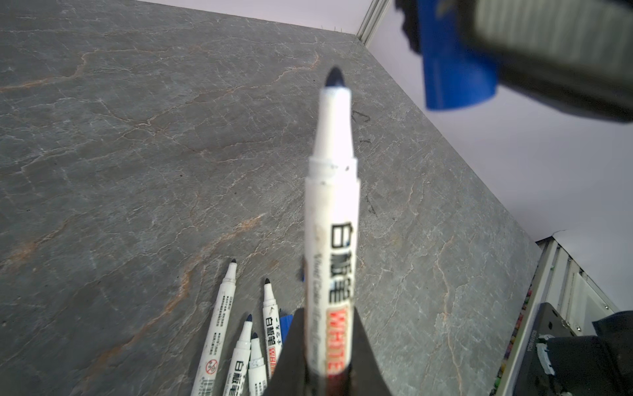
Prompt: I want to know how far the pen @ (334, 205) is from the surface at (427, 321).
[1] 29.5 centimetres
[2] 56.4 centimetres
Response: [1]

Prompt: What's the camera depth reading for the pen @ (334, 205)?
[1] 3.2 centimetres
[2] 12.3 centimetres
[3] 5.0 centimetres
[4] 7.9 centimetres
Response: [3]

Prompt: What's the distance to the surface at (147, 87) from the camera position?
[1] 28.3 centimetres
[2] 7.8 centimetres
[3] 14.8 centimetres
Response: [1]

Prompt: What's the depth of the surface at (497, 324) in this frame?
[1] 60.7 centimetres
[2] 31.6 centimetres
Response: [2]

